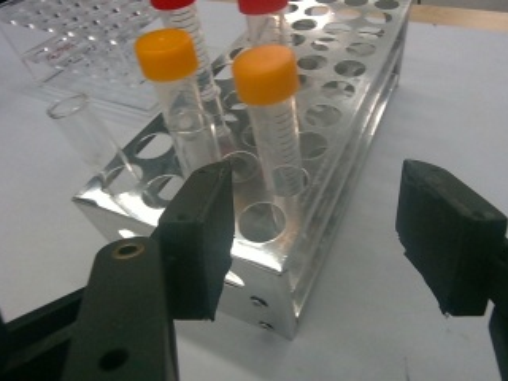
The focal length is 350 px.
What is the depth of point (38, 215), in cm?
24.2
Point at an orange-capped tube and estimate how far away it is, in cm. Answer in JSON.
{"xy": [265, 65], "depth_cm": 10.7}
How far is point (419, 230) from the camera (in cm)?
9.0
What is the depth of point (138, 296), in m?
0.057
